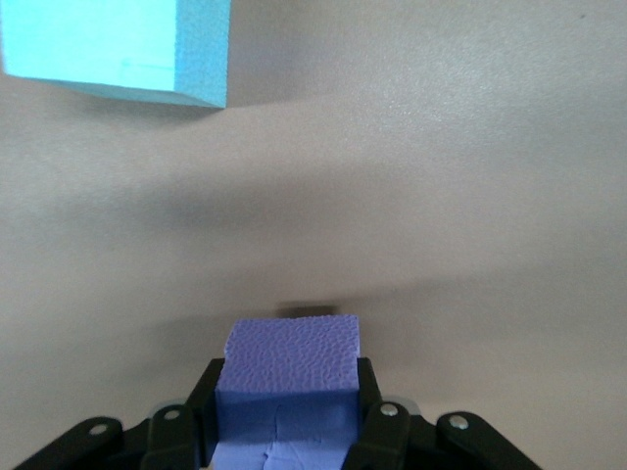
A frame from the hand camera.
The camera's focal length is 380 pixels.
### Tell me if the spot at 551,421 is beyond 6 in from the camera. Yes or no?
Yes

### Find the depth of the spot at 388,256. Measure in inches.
7.8 in

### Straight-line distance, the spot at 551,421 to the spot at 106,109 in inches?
11.6 in

